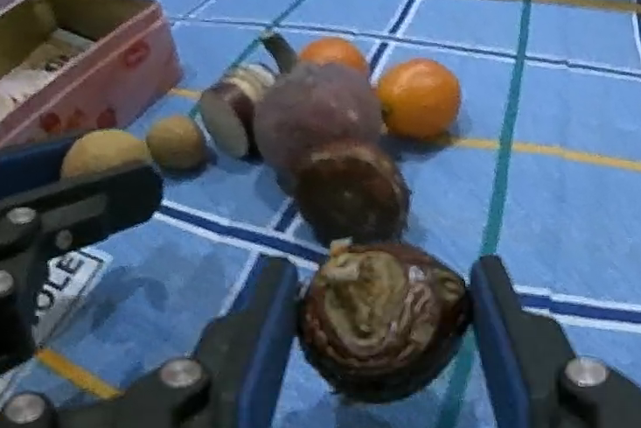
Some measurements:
If the dark brown wrinkled fruit at (x=383, y=314) were in the middle of the frame, which direction, right or left, would the camera turn to put the small yellow-green fruit at (x=106, y=149) there instead?
Answer:
left
If this picture were rotated 180 degrees, would the small yellow-green fruit at (x=106, y=149) end up to the right or left of the dark brown wrinkled fruit at (x=383, y=314)?
Answer:
right
